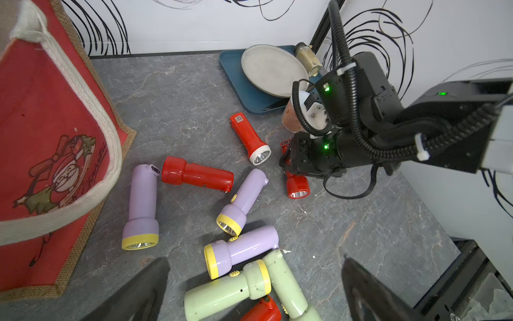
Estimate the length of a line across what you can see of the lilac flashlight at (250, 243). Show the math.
Physical size ≈ 12.0 cm
Edge pixels: (206, 263), (276, 232)
Size in pixels = √((276 - 206)² + (263 - 232)²) = 77 px
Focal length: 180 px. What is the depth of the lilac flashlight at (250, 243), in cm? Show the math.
Distance from the camera = focal length × physical size / size in pixels = 180 × 12.0 / 77 = 28.1 cm
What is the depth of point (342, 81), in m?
0.21
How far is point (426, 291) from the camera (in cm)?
36.2
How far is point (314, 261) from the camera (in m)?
0.34
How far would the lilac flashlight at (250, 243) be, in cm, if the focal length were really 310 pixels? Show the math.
Distance from the camera = focal length × physical size / size in pixels = 310 × 12.0 / 77 = 48.3 cm
